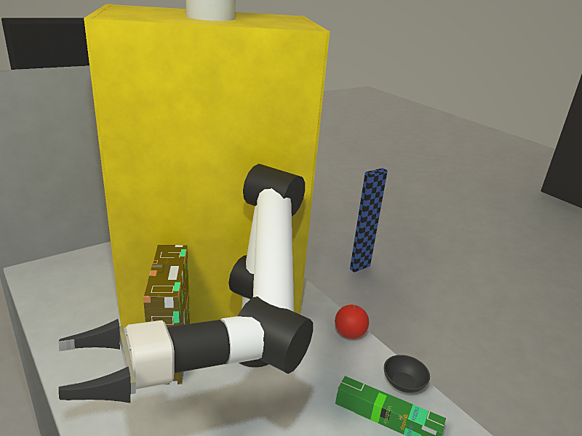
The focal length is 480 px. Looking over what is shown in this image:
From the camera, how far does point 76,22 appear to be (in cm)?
200.4

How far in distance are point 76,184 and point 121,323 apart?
0.397 metres

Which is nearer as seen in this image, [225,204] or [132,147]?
[132,147]

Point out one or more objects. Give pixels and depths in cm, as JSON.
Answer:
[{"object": "box", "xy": [388, 410], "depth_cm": 85.0}, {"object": "bowl", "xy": [406, 373], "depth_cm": 98.0}]

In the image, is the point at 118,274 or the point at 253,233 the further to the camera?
the point at 118,274

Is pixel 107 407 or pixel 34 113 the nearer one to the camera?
pixel 107 407

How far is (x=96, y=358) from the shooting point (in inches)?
37.81

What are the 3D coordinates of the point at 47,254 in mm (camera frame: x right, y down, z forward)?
(-628, 95, 1250)

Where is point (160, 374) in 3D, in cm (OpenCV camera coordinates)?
(-15.3, 18.4, 56.9)

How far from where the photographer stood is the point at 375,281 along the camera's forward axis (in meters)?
2.611

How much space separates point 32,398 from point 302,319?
1154mm

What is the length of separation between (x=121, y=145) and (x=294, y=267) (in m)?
0.431

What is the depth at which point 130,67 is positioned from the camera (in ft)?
2.606

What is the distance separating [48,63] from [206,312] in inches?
57.96

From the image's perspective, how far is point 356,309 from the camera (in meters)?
1.046

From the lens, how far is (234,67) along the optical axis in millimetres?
823

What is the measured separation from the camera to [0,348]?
1.993 metres

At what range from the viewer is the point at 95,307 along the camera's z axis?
1.093 meters
